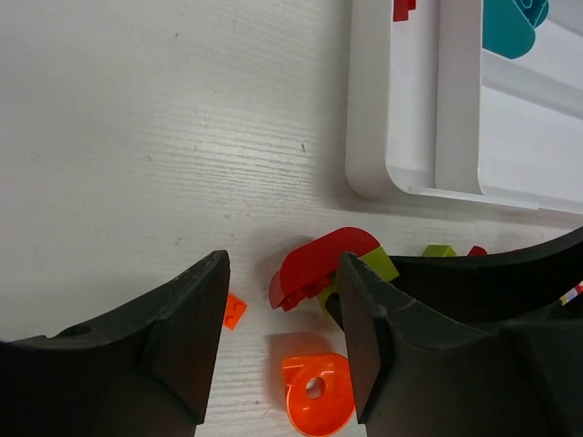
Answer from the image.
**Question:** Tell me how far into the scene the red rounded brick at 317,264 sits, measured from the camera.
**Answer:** 7.9 inches

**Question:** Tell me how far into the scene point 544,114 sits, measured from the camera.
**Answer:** 13.1 inches

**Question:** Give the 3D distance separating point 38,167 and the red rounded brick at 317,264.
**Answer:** 5.5 inches

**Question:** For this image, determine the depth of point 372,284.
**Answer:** 4.2 inches

